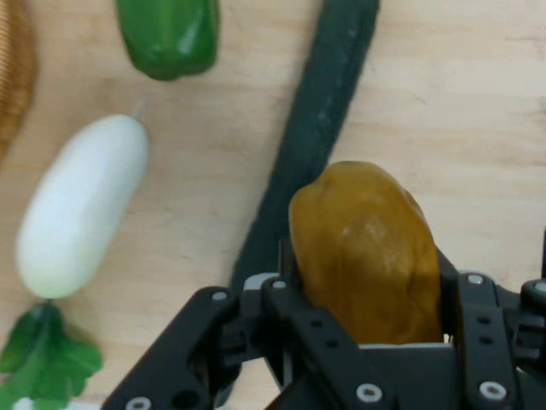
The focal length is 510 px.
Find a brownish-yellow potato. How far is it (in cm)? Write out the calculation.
Position in the image: (363, 241)
Edges: (297, 260), (435, 247)
Apparent size = √((435 - 297)² + (260 - 247)²) = 139 px
Actual size ≈ 4.3 cm
Depth = focal length × actual size / apparent size = 510 × 4.3 / 139 = 15.8 cm
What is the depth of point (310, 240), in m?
0.160
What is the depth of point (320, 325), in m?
0.119
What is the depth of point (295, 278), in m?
0.153
